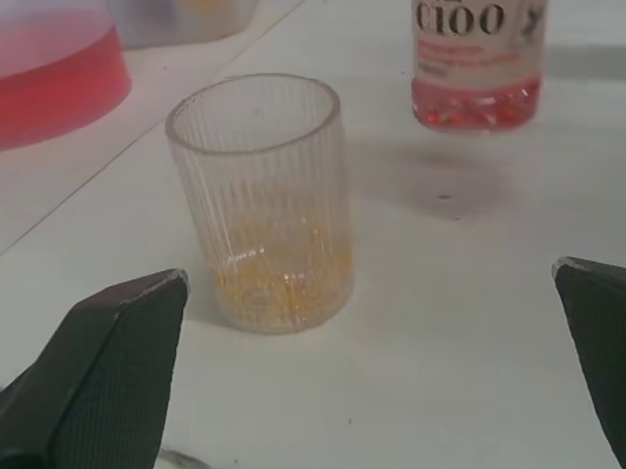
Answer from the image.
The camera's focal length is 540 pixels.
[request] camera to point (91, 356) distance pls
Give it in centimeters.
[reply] 6.7cm
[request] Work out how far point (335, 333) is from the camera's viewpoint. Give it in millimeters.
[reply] 255mm
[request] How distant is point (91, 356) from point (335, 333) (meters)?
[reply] 0.194m
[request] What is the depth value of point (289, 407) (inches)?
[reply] 8.9in
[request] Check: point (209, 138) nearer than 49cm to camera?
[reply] yes
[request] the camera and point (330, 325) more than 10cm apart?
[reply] yes
